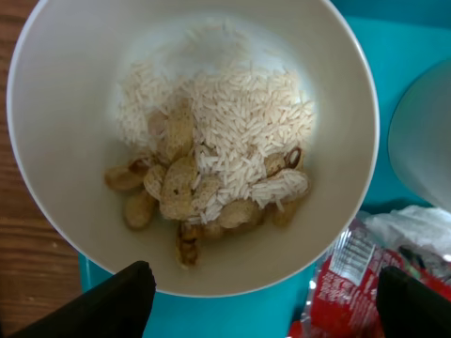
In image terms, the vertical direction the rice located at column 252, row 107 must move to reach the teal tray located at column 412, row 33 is up.
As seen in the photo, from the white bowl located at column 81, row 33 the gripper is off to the right.
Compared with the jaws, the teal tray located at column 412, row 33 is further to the right in the image.
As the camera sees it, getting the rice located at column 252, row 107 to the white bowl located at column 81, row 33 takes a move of 6 cm to the left, 2 cm up and 3 cm back.
